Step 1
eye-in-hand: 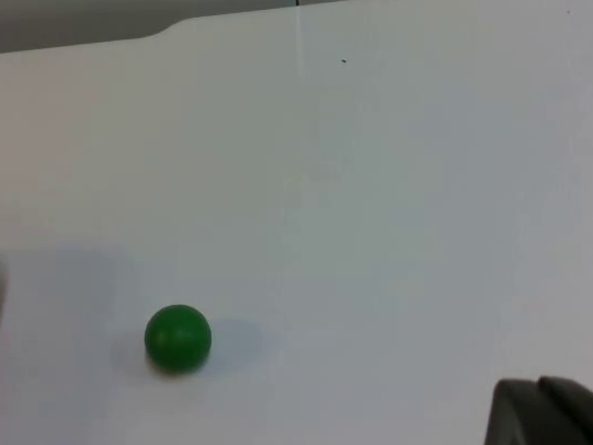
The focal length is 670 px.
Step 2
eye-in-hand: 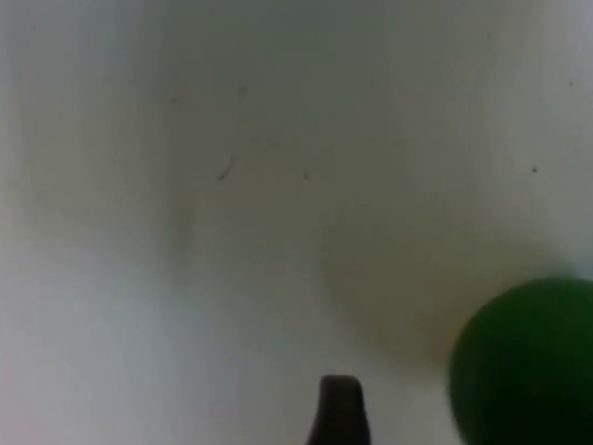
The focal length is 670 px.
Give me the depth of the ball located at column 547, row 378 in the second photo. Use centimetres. 12.1
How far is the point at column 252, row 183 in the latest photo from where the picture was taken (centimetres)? 14.2
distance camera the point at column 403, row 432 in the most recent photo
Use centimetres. 16.5
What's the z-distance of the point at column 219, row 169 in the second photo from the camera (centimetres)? 14.2
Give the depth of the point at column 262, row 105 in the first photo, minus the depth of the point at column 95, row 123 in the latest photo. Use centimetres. 49.6
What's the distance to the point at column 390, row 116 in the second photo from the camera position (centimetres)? 13.4
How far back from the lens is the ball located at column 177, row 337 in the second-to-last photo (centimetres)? 42.0
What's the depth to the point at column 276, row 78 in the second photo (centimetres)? 13.3
